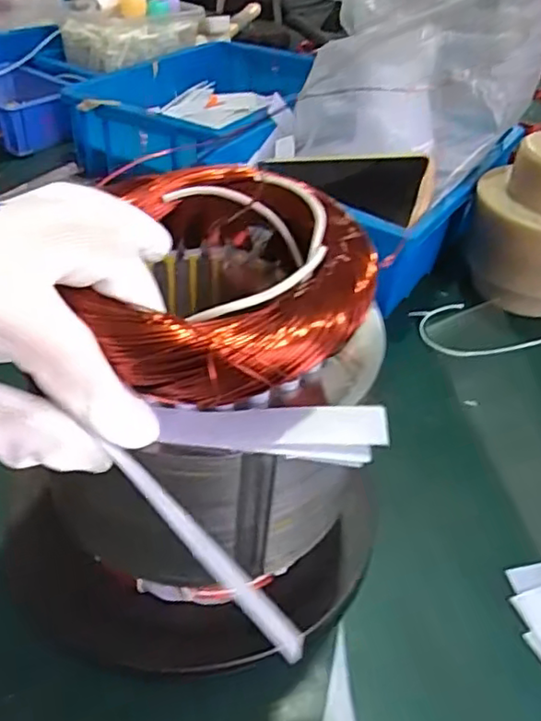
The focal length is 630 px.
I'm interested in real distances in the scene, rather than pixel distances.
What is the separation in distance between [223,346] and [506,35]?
0.408 m

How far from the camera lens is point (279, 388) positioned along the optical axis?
238 mm

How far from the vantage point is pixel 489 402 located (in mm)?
446

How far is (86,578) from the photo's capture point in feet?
1.018

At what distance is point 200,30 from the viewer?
84.1cm

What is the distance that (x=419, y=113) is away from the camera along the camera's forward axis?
0.499 metres

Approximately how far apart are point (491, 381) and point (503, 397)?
0.049 feet

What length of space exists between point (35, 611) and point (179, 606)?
0.068m

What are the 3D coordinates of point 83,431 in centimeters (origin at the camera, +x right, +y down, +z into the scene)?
(-6.1, 2.3, 20.4)

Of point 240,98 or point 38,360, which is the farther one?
point 240,98

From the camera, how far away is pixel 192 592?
0.300 meters

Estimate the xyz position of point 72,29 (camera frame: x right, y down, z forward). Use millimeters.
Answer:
(-229, -384, 701)

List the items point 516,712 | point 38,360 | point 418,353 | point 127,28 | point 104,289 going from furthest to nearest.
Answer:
point 127,28 → point 418,353 → point 516,712 → point 104,289 → point 38,360

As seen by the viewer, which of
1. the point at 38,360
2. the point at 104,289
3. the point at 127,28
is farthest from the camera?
the point at 127,28

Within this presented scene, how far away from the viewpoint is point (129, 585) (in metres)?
0.310

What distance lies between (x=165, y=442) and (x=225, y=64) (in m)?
0.647

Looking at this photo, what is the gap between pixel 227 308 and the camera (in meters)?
0.213

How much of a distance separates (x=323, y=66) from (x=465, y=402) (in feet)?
1.050

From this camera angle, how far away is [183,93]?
2.400ft

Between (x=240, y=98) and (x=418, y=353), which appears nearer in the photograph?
(x=418, y=353)

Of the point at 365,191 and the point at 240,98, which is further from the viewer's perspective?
the point at 240,98

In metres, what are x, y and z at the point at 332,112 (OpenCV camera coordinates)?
(0.053, -0.213, 0.532)
